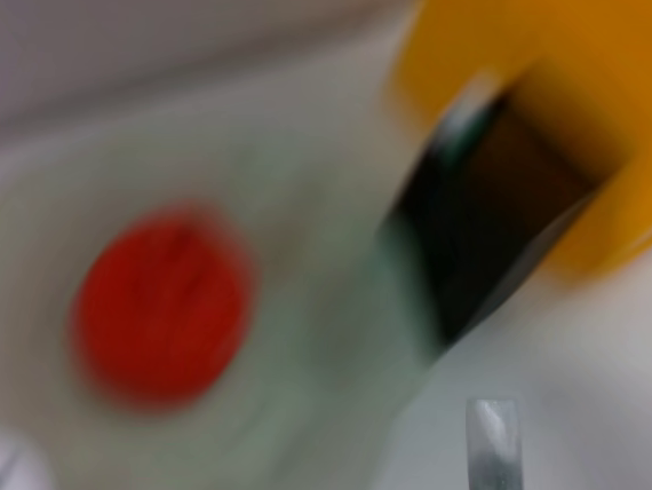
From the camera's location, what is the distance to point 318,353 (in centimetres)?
36.5

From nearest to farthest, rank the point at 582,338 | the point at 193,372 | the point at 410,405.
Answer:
the point at 193,372, the point at 410,405, the point at 582,338

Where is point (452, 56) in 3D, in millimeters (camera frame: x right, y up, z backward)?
(81, 121, -452)

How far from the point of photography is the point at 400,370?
0.363 m

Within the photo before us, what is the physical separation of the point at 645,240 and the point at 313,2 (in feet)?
0.914

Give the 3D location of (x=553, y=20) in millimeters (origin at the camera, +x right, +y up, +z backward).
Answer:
(126, 125, -393)

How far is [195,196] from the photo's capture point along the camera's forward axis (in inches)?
16.02

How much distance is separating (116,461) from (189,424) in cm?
3.6

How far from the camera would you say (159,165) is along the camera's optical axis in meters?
0.417

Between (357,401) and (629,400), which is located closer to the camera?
(357,401)

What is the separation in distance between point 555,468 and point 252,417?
0.162 metres

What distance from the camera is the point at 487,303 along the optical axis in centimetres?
36.6

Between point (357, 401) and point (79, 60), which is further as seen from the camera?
point (79, 60)

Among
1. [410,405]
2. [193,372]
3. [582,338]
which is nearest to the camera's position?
[193,372]

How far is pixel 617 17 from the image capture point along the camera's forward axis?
0.485 m

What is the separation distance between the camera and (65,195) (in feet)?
1.280

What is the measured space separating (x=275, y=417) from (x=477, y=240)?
0.432ft

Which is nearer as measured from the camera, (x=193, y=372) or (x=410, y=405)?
(x=193, y=372)

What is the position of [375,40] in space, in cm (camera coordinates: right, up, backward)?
(3.9, 16.0, -54.9)

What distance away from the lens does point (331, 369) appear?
359 millimetres

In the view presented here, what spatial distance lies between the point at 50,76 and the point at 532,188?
28.8 centimetres

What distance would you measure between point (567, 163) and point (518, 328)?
11.6cm

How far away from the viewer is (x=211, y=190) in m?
0.411
